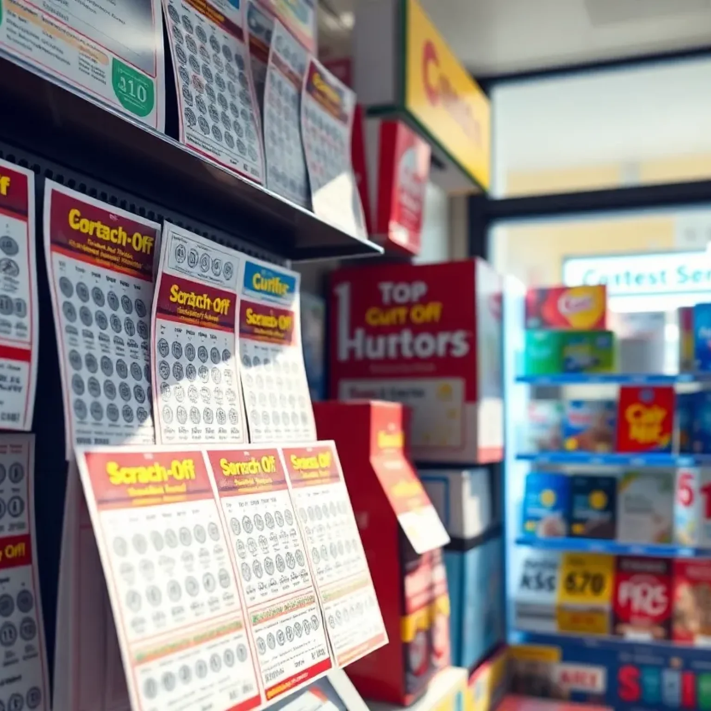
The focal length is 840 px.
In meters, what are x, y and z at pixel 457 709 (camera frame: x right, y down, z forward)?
(0.26, 0.91, 2.15)

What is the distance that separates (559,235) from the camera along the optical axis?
15.5 feet

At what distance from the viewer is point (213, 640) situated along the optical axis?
42.7 inches

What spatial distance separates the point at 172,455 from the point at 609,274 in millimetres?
2803

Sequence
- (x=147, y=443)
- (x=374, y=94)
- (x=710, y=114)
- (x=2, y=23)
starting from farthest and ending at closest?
(x=710, y=114)
(x=374, y=94)
(x=147, y=443)
(x=2, y=23)

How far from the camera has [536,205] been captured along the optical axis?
347 cm

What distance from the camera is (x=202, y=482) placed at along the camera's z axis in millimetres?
1173

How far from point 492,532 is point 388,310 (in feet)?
2.94

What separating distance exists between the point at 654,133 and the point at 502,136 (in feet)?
2.47

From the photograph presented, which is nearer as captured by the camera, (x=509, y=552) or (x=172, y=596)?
(x=172, y=596)

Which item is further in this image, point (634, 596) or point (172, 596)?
point (634, 596)

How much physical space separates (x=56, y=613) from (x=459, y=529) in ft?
5.63

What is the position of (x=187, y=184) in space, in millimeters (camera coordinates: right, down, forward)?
(-286, -291, 1438)

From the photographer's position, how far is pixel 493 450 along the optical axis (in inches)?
110

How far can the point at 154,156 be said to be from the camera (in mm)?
1275

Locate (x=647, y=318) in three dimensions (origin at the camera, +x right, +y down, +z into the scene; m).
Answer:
(1.08, -0.14, 3.12)

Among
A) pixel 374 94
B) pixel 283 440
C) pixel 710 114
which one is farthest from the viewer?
pixel 710 114

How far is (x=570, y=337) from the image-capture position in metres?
3.12

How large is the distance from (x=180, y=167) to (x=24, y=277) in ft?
1.19

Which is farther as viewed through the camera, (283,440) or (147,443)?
(283,440)

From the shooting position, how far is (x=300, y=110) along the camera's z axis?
1.73 m

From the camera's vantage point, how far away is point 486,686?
8.92 ft

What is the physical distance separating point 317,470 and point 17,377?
0.60m
